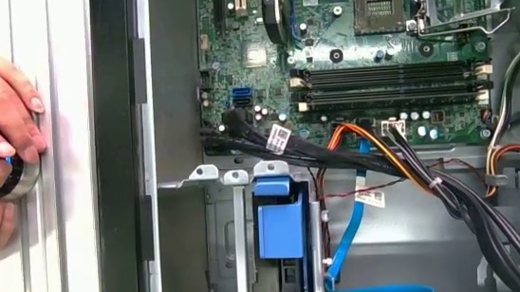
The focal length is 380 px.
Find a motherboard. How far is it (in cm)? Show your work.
Position in the image: (310, 43)
Edges: (198, 39), (487, 39)
Apparent size = 487 - 198 = 289 px
Physical size ~ 24.5 cm
Distance from the camera = focal length * physical size / apparent size = 380 * 24.5 / 289 = 32.2 cm
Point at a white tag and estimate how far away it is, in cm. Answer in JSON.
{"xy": [278, 136], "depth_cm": 25.6}
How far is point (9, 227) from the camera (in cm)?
34.7
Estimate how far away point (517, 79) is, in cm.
31.4
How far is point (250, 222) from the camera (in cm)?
19.5
